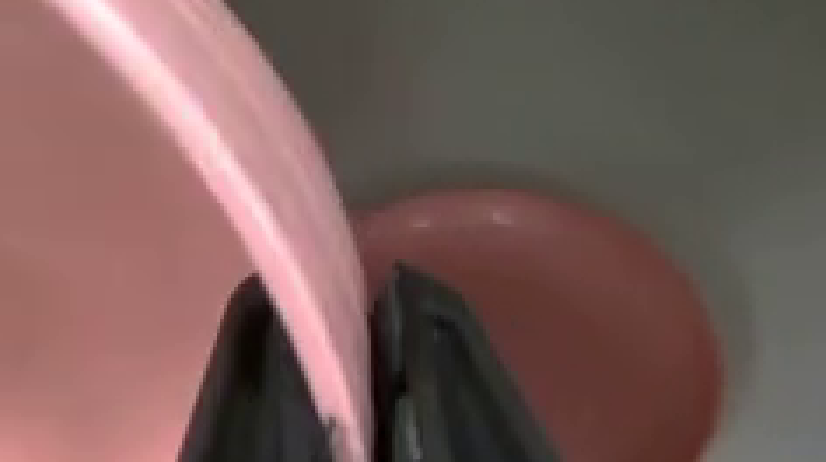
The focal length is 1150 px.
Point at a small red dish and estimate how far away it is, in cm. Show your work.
Location: (579, 295)
Edge pixels: (445, 192), (699, 458)
Span in the image = √((699 − 445)² + (458 − 192)²) = 368 px
Actual span ≈ 13.0 cm
Depth = focal length × actual span ÷ span in the image = 1150 × 13.0 ÷ 368 = 40.6 cm
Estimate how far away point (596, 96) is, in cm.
45.7
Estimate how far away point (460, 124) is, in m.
0.464
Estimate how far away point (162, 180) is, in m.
0.147
